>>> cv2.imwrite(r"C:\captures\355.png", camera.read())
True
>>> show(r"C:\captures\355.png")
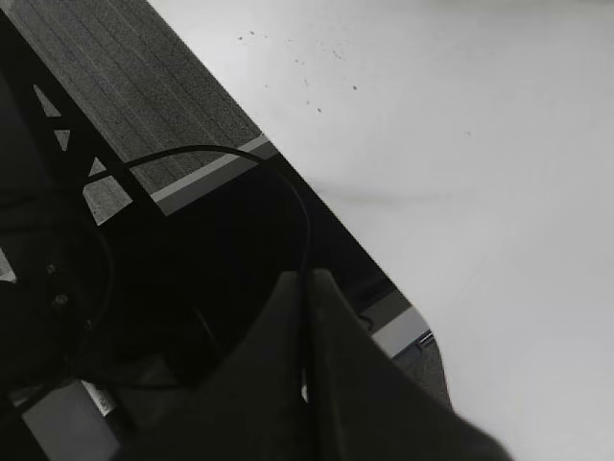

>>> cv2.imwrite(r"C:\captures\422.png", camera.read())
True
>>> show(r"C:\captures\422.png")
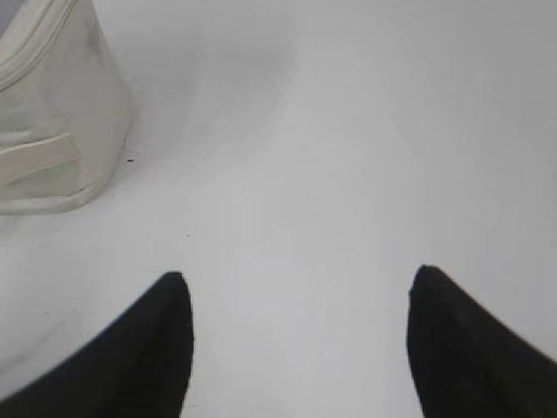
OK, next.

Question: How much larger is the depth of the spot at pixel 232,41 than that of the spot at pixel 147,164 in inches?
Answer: Approx. 3.1 inches

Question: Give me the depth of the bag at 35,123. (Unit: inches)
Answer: Approx. 12.9 inches

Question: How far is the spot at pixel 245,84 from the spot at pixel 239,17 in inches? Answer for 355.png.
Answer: Approx. 1.6 inches

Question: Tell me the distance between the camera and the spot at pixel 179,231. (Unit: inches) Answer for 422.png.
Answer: Approx. 15.1 inches

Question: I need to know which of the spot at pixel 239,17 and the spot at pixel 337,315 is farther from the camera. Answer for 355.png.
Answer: The spot at pixel 239,17

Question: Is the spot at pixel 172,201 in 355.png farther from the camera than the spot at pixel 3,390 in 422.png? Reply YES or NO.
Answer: YES

